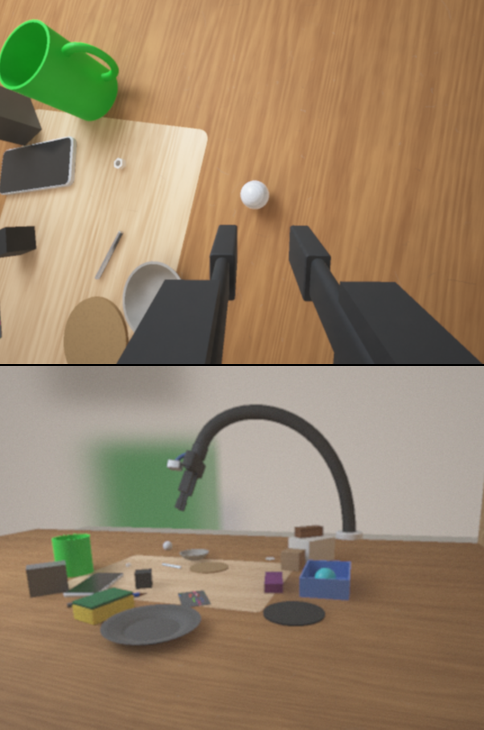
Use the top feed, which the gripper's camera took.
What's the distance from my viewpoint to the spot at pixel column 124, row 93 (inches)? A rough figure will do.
It's roughly 13 in from the lens.
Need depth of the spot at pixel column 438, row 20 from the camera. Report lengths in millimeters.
The depth is 222 mm.
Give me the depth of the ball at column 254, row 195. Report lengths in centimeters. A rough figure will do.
22 cm or so.
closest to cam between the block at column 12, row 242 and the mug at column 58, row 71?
the mug
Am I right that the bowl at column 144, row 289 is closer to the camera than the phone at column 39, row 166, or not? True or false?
True.
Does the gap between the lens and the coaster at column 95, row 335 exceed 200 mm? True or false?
True.
